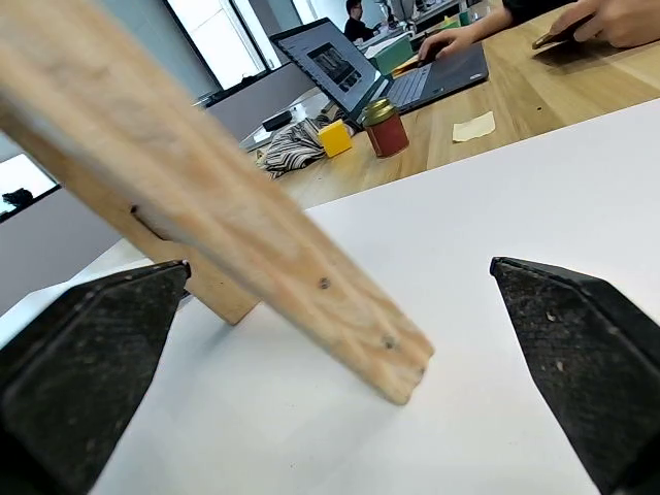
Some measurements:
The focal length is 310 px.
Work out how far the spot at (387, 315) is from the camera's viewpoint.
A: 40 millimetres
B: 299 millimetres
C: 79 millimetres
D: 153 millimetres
D
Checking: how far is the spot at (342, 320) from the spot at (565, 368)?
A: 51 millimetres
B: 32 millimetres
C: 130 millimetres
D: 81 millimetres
D
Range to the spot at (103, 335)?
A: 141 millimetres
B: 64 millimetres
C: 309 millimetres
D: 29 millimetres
B
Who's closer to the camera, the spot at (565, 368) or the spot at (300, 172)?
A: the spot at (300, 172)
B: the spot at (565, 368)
B
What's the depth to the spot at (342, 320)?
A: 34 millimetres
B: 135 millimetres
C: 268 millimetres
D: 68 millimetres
B
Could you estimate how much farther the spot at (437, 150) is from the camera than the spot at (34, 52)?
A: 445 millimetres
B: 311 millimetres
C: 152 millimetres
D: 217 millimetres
B
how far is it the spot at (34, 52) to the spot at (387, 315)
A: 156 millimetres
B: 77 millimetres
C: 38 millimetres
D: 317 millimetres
A
